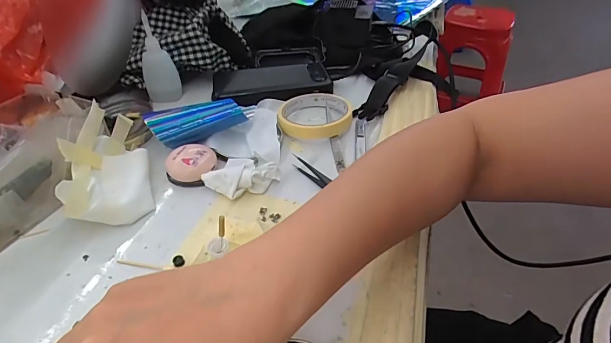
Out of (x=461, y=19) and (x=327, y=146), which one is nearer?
(x=327, y=146)

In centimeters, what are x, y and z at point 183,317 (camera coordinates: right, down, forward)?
(-5.3, 6.4, 16.1)

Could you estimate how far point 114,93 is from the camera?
1.690 feet

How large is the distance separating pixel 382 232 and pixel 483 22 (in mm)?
1788

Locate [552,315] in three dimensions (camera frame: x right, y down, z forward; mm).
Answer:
(716, 419, 1074)

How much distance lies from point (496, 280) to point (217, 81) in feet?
3.505

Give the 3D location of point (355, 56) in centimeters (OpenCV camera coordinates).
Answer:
(8.0, -18.5, 59.6)

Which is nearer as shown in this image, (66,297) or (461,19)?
(66,297)

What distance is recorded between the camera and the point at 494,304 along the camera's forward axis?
1.129 metres

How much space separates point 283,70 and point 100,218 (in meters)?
0.308

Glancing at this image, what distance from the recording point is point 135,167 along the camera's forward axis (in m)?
0.365

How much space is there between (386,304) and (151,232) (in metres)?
0.205

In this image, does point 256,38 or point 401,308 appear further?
point 256,38

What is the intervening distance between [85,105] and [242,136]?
16.0 centimetres

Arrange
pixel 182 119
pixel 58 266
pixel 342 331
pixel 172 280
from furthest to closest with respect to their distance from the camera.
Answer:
pixel 182 119 > pixel 58 266 > pixel 342 331 > pixel 172 280

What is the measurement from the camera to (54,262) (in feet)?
0.990

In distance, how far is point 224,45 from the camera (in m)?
0.540

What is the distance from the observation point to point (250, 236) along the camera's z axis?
0.914 feet

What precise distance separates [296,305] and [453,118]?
196 mm

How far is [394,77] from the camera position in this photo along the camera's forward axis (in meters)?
0.502

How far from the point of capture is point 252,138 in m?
0.421

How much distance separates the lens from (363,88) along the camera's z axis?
0.536 metres

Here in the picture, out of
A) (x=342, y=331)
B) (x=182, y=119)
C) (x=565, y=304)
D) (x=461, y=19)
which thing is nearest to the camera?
(x=342, y=331)
